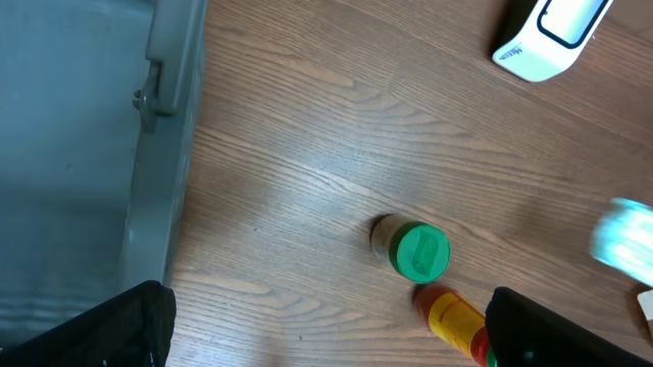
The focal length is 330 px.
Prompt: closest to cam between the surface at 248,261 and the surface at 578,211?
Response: The surface at 248,261.

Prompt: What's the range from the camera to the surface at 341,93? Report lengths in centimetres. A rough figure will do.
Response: 42 centimetres.

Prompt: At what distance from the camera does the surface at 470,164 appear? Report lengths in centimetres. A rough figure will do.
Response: 47 centimetres.

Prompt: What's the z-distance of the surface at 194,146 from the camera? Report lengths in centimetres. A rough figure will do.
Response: 39 centimetres.

